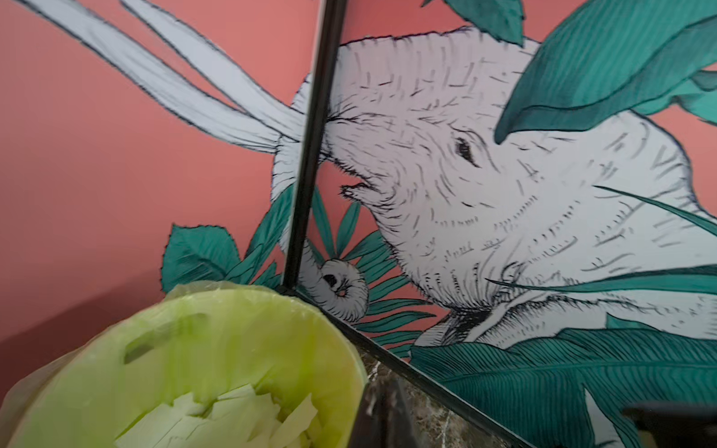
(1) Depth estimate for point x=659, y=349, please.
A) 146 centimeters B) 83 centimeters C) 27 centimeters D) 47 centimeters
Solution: D) 47 centimeters
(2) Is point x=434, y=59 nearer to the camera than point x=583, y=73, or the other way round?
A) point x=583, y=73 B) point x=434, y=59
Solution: A) point x=583, y=73
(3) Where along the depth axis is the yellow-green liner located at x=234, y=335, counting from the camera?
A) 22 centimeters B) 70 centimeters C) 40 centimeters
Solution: C) 40 centimeters
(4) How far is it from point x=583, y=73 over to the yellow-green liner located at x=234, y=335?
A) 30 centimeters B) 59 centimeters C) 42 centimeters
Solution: B) 59 centimeters
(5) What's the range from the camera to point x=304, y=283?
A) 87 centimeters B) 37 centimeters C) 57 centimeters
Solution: A) 87 centimeters
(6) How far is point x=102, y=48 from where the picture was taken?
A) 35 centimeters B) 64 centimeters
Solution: A) 35 centimeters
